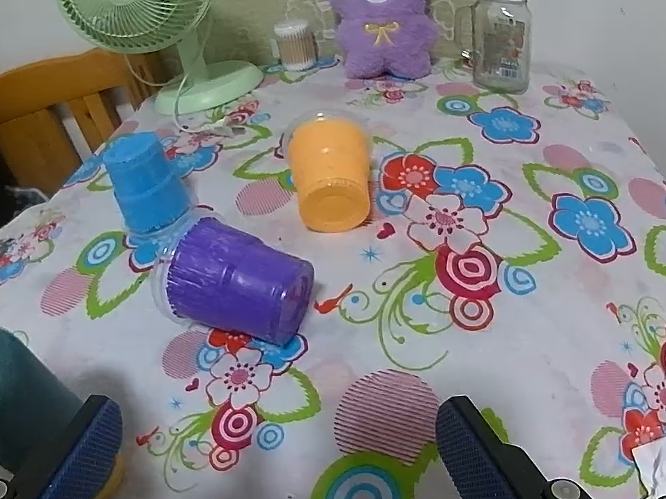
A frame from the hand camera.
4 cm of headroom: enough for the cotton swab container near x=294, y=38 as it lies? No.
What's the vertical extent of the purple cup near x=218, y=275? Around 6.8 cm.
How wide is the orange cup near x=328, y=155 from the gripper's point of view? Around 5.9 cm.
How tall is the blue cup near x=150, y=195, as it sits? Around 7.9 cm.
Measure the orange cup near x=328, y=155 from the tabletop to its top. Around 6.7 cm.
